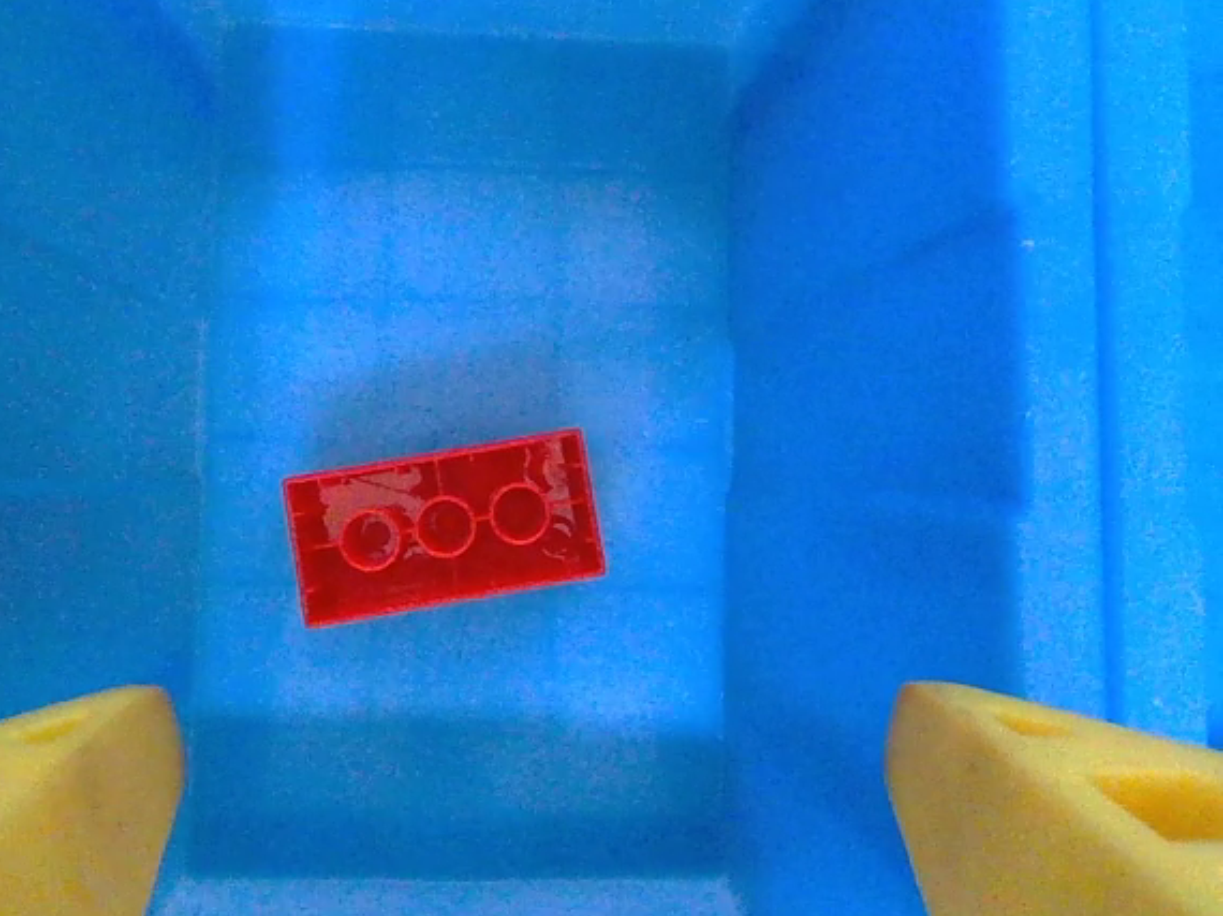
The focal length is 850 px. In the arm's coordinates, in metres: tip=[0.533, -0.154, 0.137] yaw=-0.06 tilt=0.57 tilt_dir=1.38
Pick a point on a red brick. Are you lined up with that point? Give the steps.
Red brick: pixel (445, 526)
Spot straight below the gripper: (491, 612)
Error right in the image ≈ -0.010 m
Error up in the image ≈ 0.021 m
Image right, in the arm's axes = (cos(yaw), sin(yaw)) = (cos(-0.06), sin(-0.06)) = (0.998, -0.060)
Image up, in the arm's axes = (-sin(yaw), cos(yaw)) = (0.060, 0.998)
Move = error right · image right + error up · image up = -0.010 · (0.998, -0.060) + 0.021 · (0.060, 0.998) = (-0.009, 0.022) m
Target = tip + move = (0.533, -0.154) + (-0.009, 0.022) = (0.524, -0.132) m
Distance to move = √((-0.009)² + 0.022²) = 0.024 m
Lined up (within 0.02 m)? 0.024 ≥ 0.02, so no
